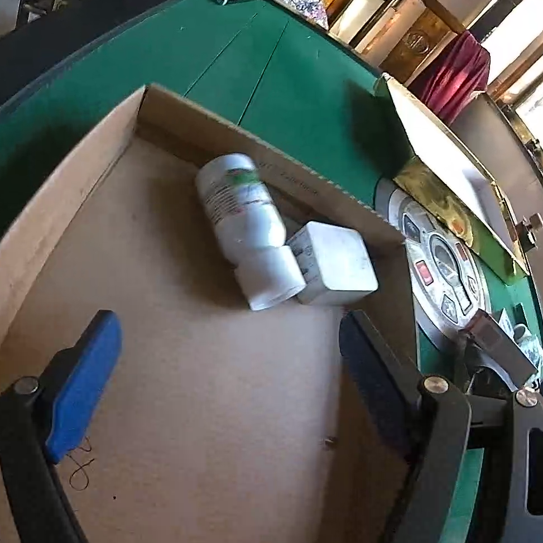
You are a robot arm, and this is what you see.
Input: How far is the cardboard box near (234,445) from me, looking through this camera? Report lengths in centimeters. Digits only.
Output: 13.1
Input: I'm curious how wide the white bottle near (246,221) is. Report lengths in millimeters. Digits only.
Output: 33
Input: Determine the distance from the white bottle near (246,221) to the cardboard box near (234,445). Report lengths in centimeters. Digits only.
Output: 10.6
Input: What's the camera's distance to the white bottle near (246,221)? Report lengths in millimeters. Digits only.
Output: 165
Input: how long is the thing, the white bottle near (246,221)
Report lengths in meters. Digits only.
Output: 0.083
